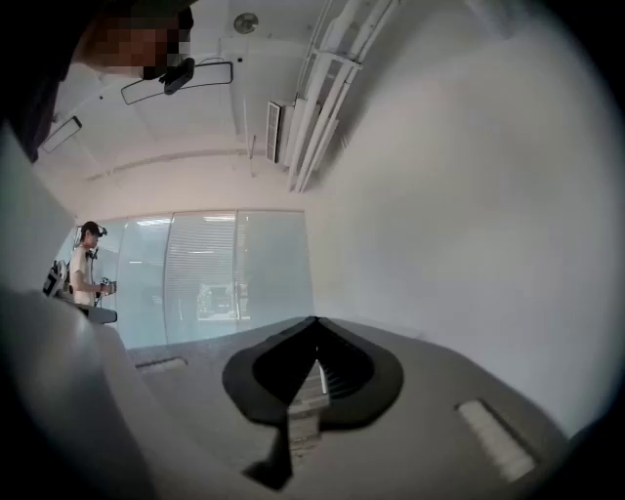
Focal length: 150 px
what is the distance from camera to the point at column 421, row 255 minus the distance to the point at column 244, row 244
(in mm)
Approx. -1078 mm
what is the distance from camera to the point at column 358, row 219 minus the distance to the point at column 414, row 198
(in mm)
Approx. 567 mm
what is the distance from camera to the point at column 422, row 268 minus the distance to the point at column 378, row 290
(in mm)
Approx. -364 mm
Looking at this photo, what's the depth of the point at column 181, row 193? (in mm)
Approx. 1664 mm
